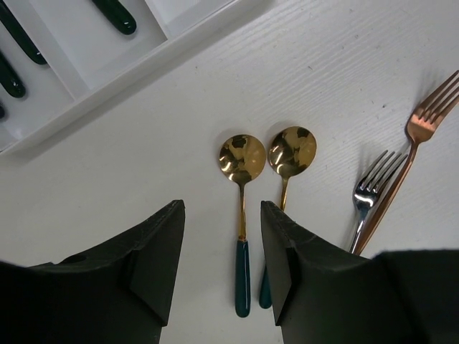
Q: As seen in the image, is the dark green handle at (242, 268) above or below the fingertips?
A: Below.
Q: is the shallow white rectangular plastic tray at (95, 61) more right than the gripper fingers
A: No.
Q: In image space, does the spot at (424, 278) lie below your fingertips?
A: Yes.
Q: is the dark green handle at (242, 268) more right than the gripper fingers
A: Yes.
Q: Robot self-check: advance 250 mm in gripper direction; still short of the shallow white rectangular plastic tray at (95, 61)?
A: No.
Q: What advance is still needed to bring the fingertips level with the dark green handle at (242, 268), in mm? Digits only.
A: 20
